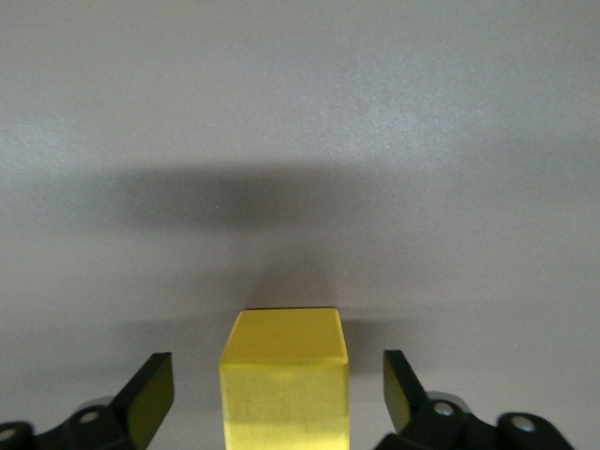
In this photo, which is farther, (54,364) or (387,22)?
(54,364)

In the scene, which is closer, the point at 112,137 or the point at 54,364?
the point at 112,137

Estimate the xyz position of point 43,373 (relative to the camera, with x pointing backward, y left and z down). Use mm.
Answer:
(-190, 137, 78)

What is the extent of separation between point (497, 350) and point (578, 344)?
41 millimetres

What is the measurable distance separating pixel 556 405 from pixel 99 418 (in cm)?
21.3

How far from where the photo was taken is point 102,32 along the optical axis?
159 mm

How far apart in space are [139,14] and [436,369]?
220 millimetres

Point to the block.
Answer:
(285, 379)

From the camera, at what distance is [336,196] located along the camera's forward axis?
0.171 m

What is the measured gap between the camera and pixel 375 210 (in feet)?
0.563

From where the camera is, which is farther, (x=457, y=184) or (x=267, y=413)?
(x=457, y=184)

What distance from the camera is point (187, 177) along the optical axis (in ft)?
0.559

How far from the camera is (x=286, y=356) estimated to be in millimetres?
142

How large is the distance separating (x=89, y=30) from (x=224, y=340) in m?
0.157

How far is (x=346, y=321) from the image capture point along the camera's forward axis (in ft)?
0.599

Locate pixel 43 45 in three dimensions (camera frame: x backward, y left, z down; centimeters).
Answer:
(-16.1, 11.5, -8.1)

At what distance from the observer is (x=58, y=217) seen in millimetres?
175

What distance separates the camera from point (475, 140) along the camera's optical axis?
16.5cm
